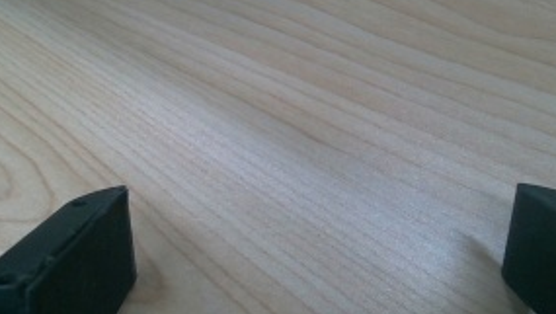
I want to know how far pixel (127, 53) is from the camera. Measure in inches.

5.2

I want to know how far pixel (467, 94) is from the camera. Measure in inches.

4.9

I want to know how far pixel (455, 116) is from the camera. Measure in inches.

4.7

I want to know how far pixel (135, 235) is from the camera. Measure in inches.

4.1

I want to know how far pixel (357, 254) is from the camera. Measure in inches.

3.9

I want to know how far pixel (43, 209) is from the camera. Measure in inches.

4.2

